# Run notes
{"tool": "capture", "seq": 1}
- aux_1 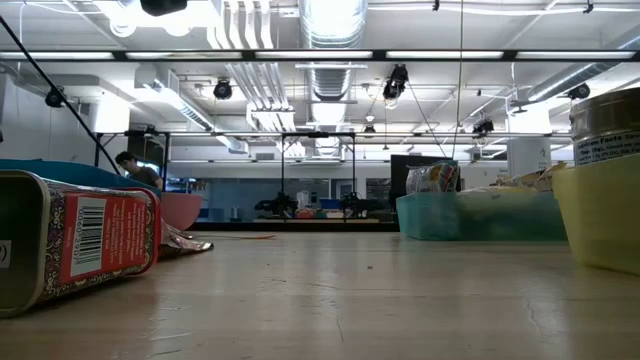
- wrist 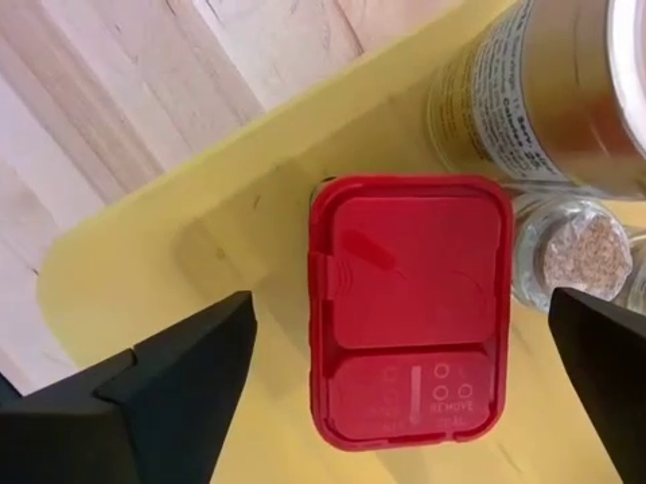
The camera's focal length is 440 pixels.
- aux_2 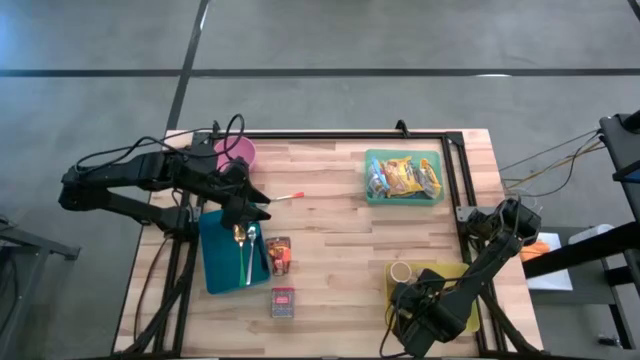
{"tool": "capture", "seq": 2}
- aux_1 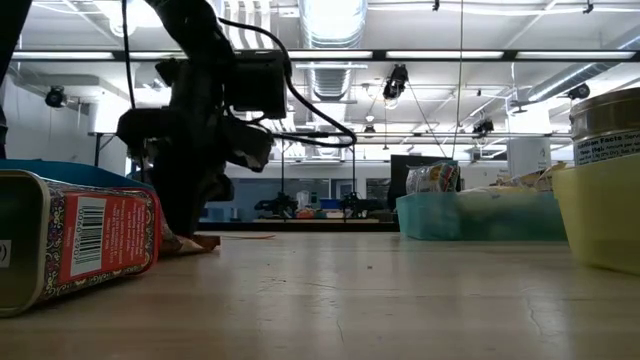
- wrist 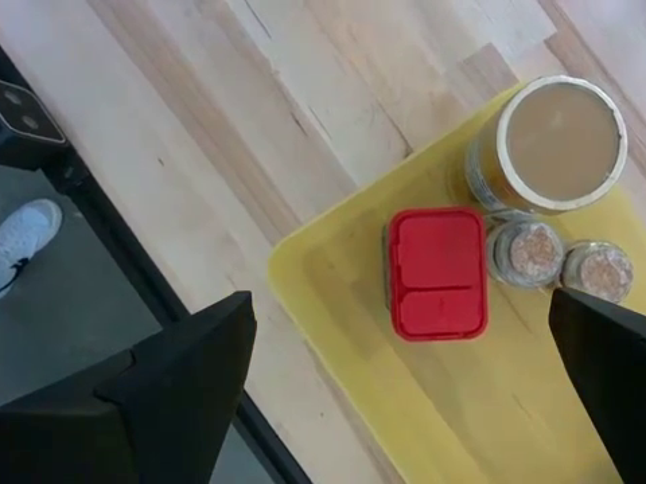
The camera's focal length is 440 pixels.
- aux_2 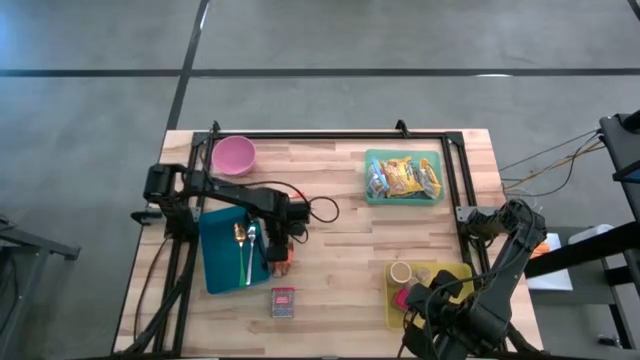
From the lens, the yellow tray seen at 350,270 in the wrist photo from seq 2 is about 296 millimetres away.
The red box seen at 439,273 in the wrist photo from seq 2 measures 49 millimetres across.
